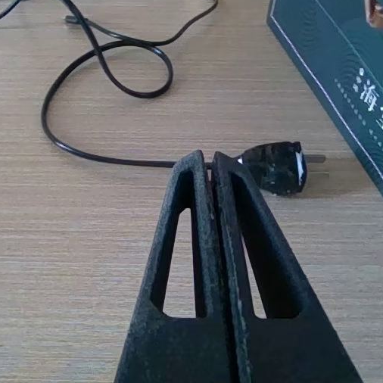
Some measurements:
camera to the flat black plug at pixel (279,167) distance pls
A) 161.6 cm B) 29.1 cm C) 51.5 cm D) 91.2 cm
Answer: B)
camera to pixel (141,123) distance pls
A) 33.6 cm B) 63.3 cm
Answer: A)
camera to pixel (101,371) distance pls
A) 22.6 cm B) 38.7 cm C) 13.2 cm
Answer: A)
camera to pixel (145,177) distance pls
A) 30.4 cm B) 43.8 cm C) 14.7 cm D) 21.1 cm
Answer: A)
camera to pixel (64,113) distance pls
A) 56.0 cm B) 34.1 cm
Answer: B)
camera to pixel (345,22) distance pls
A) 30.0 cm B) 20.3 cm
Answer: A)
